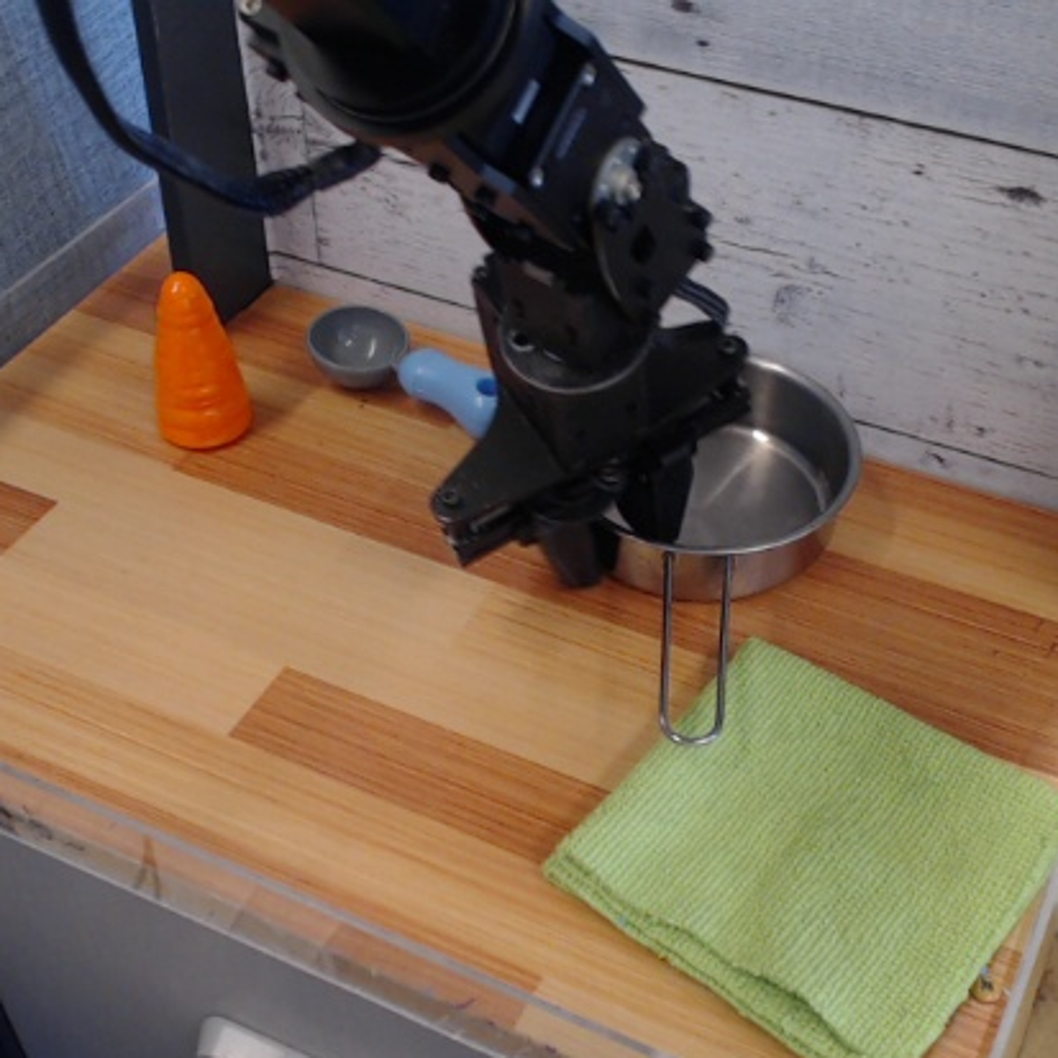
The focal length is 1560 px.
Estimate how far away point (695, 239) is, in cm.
38.7
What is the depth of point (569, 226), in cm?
33.4
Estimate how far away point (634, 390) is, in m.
0.422
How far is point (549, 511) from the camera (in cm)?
44.9
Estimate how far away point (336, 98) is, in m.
0.272
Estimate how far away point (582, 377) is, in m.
0.396
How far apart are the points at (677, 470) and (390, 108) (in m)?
0.208
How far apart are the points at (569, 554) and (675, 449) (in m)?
0.044
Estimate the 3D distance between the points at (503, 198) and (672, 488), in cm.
17.0
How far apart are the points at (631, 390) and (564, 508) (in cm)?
4.5
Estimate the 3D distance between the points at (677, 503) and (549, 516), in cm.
4.9
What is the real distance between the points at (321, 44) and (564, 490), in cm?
20.8
